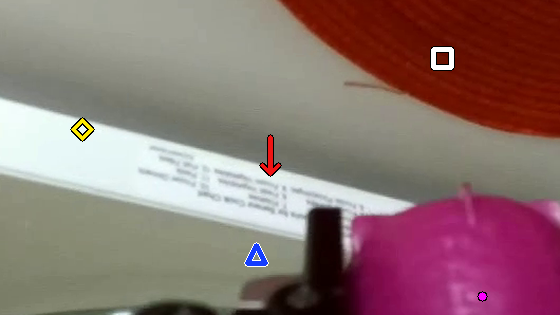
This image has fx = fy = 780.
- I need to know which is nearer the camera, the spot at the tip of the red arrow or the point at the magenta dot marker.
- Out of the spot at the tip of the red arrow and the point at the magenta dot marker, closest to the camera is the point at the magenta dot marker.
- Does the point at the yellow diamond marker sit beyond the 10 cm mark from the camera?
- yes
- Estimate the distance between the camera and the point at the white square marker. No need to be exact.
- The camera depth at the point at the white square marker is 29 cm.
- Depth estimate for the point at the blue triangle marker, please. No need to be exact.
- The point at the blue triangle marker has a depth from the camera of 29 cm.
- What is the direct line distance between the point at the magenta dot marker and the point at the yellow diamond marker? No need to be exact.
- Measured in 3D, the distance from the point at the magenta dot marker to the point at the yellow diamond marker is 18 cm.
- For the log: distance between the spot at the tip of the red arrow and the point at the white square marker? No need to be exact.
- As the crow flies, the spot at the tip of the red arrow to the point at the white square marker is 8 cm.
